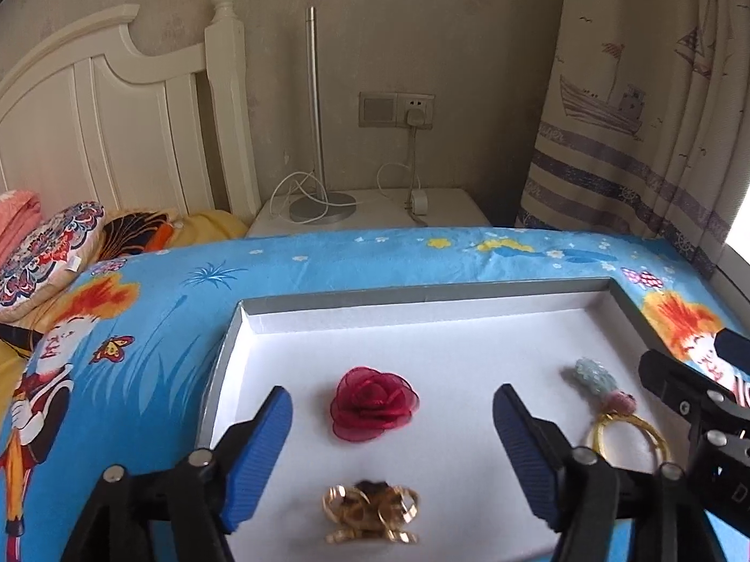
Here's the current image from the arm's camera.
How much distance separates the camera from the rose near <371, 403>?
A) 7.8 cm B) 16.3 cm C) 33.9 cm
B)
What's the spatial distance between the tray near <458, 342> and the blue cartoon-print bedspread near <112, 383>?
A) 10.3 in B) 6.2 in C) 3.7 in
A)
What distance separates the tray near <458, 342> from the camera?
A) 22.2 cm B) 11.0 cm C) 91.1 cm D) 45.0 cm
A)
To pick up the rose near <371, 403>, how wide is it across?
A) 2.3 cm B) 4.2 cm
B)
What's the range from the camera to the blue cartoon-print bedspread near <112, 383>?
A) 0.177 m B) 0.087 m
A)
